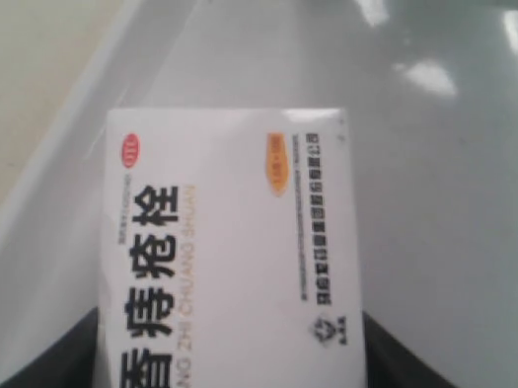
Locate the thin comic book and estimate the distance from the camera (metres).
can't see any thin comic book
What about the medicine box at pixel x=232, y=297, within 0.01 metres of the jaw tips? (yes/no)
no
how far ahead along the gripper direction is the tray at pixel x=449, y=197
Measure in metres.
0.034
